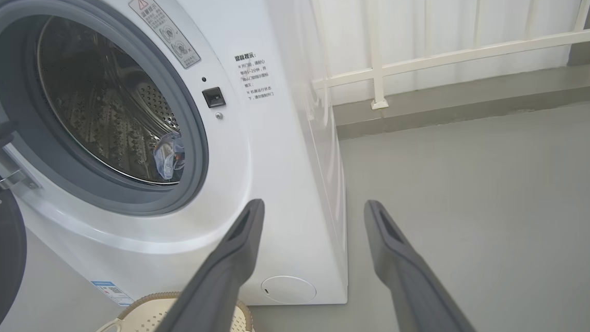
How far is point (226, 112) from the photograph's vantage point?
298mm

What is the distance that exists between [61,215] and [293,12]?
51.5 cm

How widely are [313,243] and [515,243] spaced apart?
0.422 metres

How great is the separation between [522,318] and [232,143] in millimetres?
520

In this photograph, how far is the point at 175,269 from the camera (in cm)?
47.7

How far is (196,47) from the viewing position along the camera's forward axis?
26.3 centimetres

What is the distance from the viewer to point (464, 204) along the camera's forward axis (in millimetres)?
579

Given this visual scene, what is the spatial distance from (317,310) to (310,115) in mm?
380

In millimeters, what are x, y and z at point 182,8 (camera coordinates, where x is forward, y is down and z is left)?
(233, -144, 102)

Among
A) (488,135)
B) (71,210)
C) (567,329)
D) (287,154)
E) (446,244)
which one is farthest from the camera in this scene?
(488,135)

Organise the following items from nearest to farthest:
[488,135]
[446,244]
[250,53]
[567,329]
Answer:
[250,53]
[567,329]
[446,244]
[488,135]

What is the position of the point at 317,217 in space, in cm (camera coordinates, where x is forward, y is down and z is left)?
(34.7, 7.2, -3.2)

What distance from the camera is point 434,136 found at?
0.821 meters

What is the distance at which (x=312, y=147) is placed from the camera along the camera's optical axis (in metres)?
0.310

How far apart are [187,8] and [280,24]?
8.3cm

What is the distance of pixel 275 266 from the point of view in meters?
0.425

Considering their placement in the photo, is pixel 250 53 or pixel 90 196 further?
pixel 90 196

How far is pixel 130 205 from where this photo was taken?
1.404 feet

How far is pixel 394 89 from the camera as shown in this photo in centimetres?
101.2

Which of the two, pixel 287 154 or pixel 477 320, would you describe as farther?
pixel 477 320

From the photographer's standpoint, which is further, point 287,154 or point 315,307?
point 315,307

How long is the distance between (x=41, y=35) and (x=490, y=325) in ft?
2.620

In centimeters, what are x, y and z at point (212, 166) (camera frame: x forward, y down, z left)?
(34.9, 0.1, 10.9)
